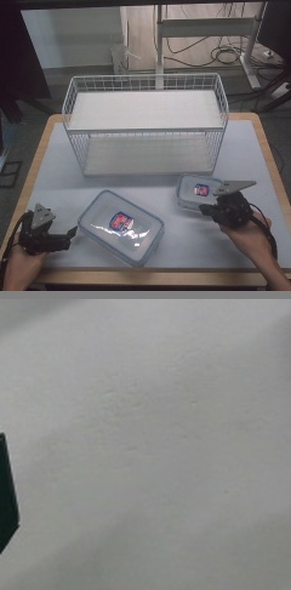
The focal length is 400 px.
Operator: Between the spot at pixel 233,329 and the spot at pixel 288,490, which is nearer the lens?
Robot: The spot at pixel 288,490
Operator: I'm wondering how far the spot at pixel 233,329 is from the spot at pixel 288,490.
Robot: 7.1 cm
Operator: The spot at pixel 2,343 and the spot at pixel 205,396: which is further from the camera?
Robot: The spot at pixel 2,343
